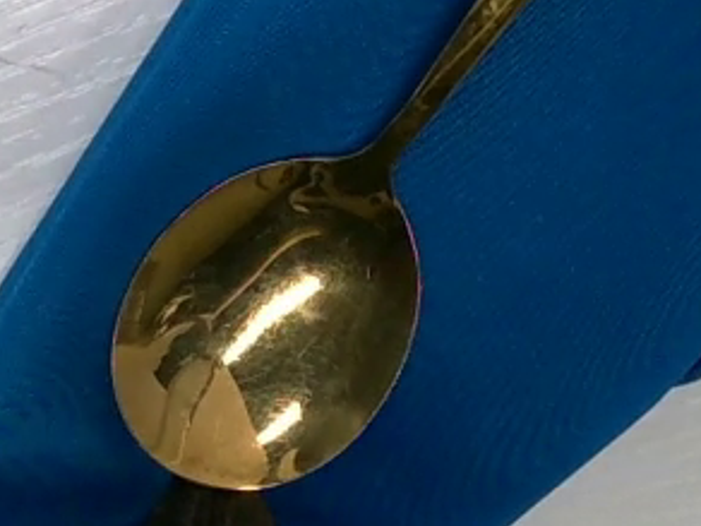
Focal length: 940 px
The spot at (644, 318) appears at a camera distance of 13.8 cm.
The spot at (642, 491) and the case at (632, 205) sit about 5.3 cm from each other.
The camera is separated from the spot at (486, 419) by 14.3 cm.
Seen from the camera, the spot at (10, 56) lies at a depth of 12.0 cm.
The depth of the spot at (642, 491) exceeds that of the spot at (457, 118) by 3.2 cm.
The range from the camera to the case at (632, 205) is 13.2 cm.
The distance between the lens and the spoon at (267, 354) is 12.5 cm.
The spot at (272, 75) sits 11.7 cm from the camera.
